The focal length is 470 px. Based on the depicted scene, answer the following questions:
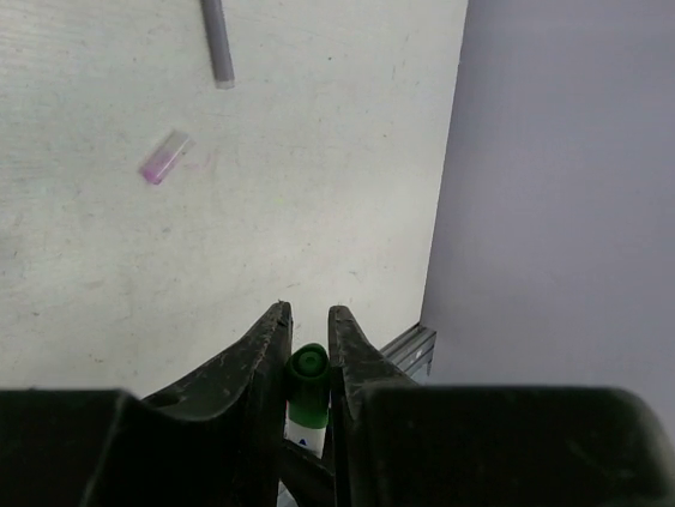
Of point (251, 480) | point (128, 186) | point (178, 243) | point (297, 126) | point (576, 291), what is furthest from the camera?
point (576, 291)

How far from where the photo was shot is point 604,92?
0.63 meters

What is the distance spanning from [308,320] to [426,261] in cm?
30.7

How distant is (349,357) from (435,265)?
73.9 cm

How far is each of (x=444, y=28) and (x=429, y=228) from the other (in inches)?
10.92

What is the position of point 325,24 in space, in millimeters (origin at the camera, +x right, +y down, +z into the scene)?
(-11, -200, 412)

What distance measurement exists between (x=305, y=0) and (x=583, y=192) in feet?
1.60

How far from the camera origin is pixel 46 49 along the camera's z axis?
0.24 metres

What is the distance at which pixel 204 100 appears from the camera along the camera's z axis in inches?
12.78

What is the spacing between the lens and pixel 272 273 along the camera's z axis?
0.44 meters

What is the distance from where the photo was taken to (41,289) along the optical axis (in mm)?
262

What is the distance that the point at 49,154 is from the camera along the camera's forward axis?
0.25 m

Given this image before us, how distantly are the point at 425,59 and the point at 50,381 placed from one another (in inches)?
20.47

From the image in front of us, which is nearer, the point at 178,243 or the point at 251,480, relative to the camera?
the point at 251,480

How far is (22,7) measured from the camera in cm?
22.3

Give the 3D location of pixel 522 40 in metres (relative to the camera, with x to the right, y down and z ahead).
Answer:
(0.261, -0.302, 0.672)

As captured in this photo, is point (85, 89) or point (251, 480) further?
point (85, 89)

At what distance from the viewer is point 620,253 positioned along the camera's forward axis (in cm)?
66.1

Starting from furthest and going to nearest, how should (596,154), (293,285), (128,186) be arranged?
(596,154) > (293,285) > (128,186)

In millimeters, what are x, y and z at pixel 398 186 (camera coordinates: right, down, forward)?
(78, -85, 605)

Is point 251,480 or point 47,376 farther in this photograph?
point 47,376

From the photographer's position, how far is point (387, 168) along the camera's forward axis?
1.872 ft

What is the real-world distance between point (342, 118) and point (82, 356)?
31.2cm
